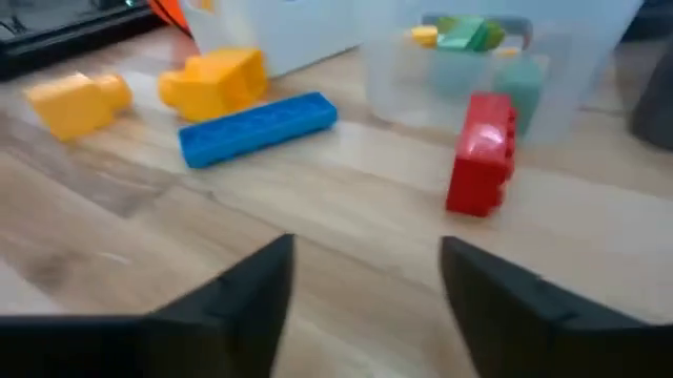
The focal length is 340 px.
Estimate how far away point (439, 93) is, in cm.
22.9
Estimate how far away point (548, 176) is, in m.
0.180
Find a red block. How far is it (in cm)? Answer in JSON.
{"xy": [485, 147], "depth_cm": 14.9}
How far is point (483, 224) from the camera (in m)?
0.158
